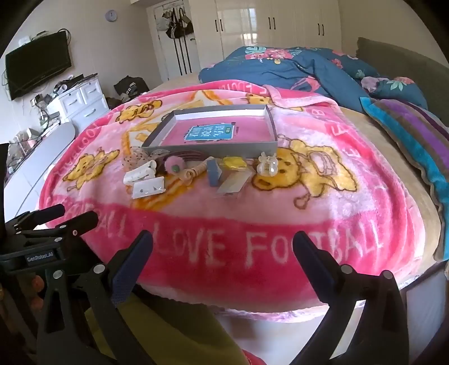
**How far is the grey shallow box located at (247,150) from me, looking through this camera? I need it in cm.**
It's about 34 cm away.

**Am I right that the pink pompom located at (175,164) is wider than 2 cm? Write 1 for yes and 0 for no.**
1

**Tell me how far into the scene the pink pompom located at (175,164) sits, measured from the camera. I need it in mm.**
The pink pompom located at (175,164) sits about 309 mm away.

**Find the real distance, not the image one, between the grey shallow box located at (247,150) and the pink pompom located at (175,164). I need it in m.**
Somewhere around 0.14 m.

